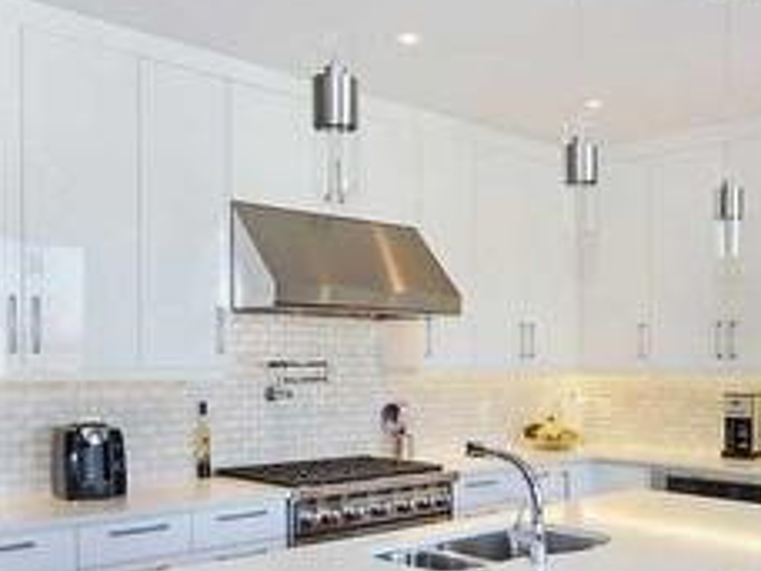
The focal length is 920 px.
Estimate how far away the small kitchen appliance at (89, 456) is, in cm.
342.2
